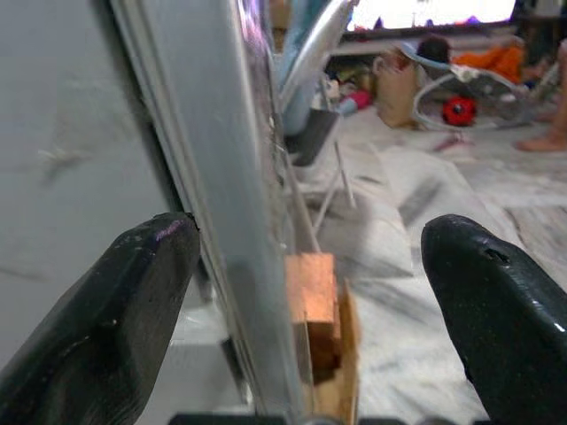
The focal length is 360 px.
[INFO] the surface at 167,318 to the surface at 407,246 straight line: 44.5 in
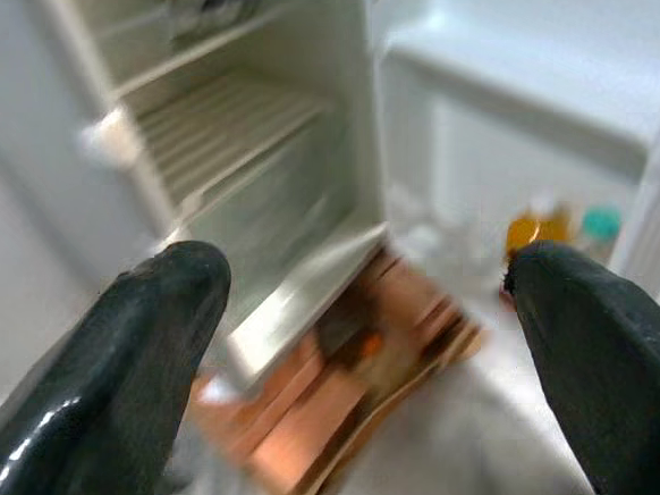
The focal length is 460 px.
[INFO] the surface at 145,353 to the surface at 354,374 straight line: 32.3 in
